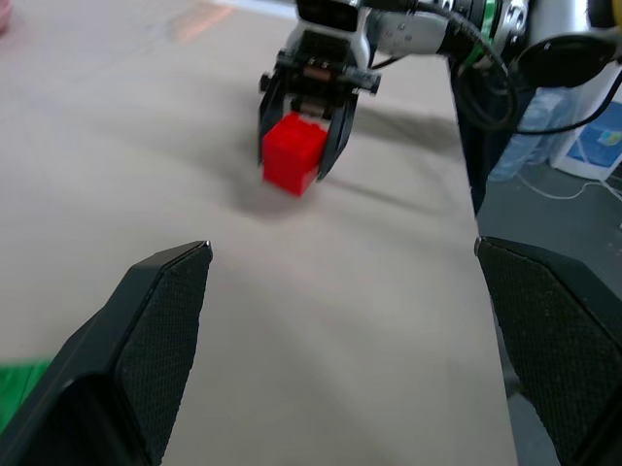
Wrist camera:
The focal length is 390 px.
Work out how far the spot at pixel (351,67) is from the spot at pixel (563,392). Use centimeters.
25.8 cm.
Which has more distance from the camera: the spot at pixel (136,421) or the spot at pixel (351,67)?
The spot at pixel (351,67).
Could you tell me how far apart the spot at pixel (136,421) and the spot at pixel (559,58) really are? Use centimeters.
39.0 cm.
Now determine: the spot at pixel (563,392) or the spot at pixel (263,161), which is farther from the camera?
The spot at pixel (263,161).
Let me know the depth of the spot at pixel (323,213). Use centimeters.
27.8 cm.
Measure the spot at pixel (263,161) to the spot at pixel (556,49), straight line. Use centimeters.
25.9 cm.
